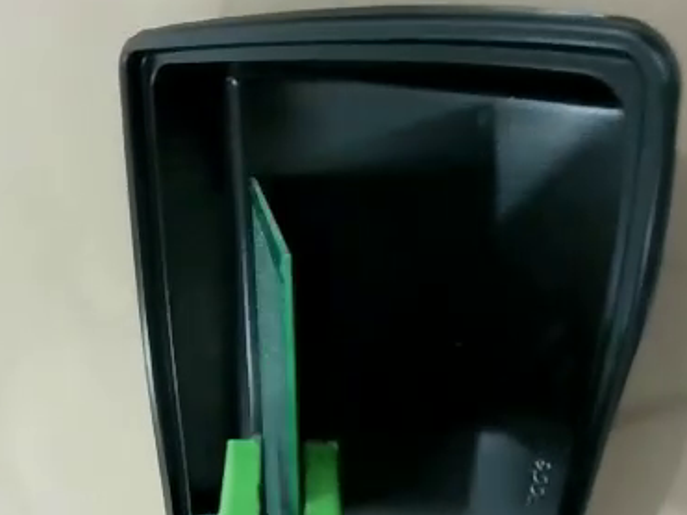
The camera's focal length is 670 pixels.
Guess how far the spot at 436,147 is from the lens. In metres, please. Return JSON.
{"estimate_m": 0.145}
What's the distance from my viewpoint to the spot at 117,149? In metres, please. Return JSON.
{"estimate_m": 0.228}
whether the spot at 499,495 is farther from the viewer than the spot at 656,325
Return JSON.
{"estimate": true}
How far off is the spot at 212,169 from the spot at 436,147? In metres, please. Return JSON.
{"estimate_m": 0.071}
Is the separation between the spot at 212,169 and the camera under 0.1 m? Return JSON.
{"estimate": false}
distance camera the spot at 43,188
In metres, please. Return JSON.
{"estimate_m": 0.273}
